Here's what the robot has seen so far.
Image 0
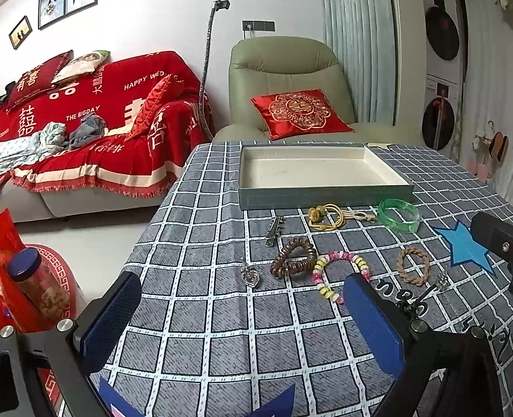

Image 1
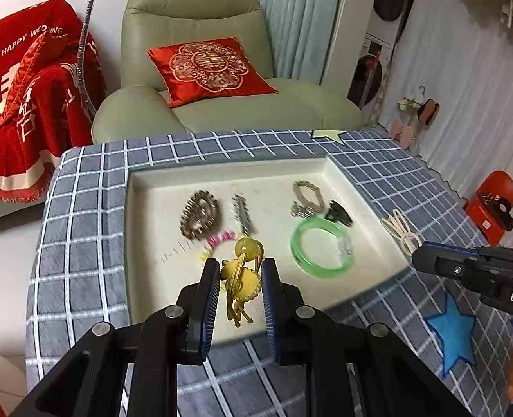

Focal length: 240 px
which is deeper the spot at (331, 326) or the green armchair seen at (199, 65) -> green armchair seen at (199, 65)
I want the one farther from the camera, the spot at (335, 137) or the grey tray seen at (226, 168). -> spot at (335, 137)
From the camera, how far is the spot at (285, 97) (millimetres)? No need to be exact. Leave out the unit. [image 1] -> 850
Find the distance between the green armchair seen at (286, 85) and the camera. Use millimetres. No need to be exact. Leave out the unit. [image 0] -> 1292
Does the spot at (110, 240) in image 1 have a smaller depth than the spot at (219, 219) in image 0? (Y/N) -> Y
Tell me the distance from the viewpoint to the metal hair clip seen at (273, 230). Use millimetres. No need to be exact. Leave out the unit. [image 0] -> 301
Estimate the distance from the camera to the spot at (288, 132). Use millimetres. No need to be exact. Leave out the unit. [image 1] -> 468
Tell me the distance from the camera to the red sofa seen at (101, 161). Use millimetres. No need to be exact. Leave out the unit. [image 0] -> 969
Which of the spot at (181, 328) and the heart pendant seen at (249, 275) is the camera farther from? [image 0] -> heart pendant seen at (249, 275)
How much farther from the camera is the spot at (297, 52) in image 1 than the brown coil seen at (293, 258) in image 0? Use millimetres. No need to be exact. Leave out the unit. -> 809
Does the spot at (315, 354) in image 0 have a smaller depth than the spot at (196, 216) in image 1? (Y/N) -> Y
